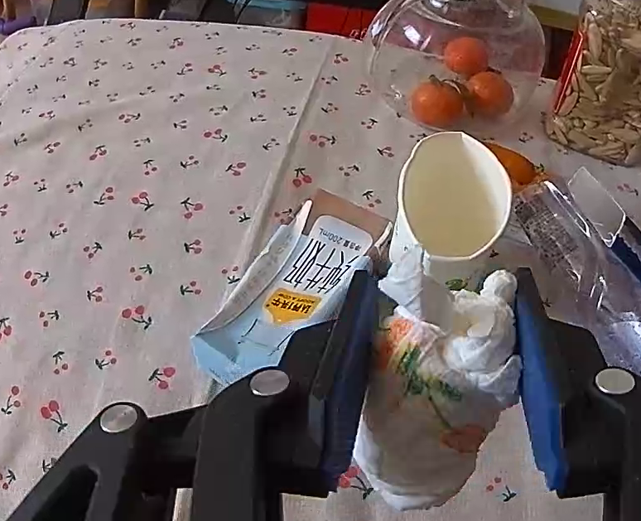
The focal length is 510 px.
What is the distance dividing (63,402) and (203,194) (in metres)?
0.162

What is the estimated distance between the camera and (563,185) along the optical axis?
0.343 meters

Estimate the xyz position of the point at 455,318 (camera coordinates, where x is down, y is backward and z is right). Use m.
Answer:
(0.012, -0.100, 0.027)

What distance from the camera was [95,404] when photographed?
243mm

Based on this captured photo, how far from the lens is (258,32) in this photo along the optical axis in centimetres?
45.1

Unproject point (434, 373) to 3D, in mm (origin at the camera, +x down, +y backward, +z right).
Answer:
(23, -97, 21)

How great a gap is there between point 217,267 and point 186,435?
220 mm

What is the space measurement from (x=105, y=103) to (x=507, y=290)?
1.257ft

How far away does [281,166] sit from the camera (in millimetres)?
345

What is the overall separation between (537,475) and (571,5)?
82.5 cm

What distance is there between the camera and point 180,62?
421mm

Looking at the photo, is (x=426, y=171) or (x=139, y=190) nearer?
(x=426, y=171)

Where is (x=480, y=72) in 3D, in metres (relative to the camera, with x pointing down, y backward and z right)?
(-0.140, -0.349, 0.118)

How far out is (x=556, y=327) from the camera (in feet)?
0.305

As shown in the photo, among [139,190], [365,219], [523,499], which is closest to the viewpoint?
[523,499]

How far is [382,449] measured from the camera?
10.6 centimetres

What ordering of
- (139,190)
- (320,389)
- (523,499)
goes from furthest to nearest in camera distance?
(139,190), (523,499), (320,389)

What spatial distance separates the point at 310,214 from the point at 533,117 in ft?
0.759

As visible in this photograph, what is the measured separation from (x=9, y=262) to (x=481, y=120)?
1.193ft

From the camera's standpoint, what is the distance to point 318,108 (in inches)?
15.22

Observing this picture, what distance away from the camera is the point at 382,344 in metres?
0.103

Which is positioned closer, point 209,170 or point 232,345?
point 232,345

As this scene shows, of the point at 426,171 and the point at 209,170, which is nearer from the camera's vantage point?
the point at 426,171
